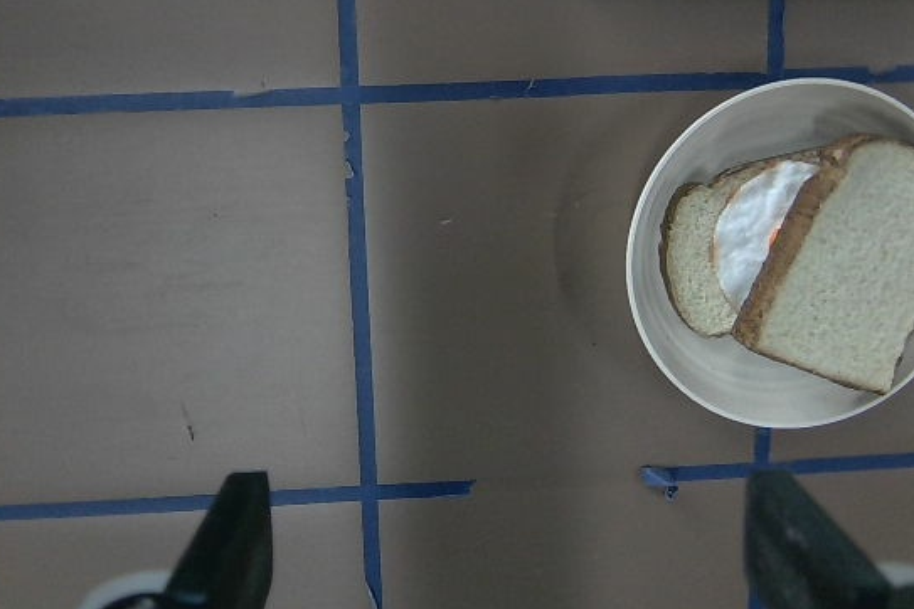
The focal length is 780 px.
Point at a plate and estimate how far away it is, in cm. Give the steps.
Pixel: (793, 115)
Opposite edges: (800, 79), (800, 426)
Span in the image = 426 − 79 = 347 px
True span ≈ 20.1 cm
Depth = focal length × true span ÷ span in the image = 780 × 20.1 ÷ 347 = 45.2 cm
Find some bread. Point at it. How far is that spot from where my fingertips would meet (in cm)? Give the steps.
Where the fingertips would meet: at (501, 491), depth ≈ 16.0 cm
Bread: at (852, 268), depth ≈ 42.2 cm
Ahead = object depth − fingertip depth = 42.2 − 16.0 = 26.2 cm
Right of the fingertips ≈ 21.1 cm
Down from the fingertips ≈ -2.7 cm
Distance = √(ahead² + right² + down²) = √(26.2² + 21.1² + (-2.7)²) = 33.7 cm
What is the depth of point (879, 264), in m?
0.428
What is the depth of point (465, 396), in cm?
46.6
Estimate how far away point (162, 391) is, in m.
0.456
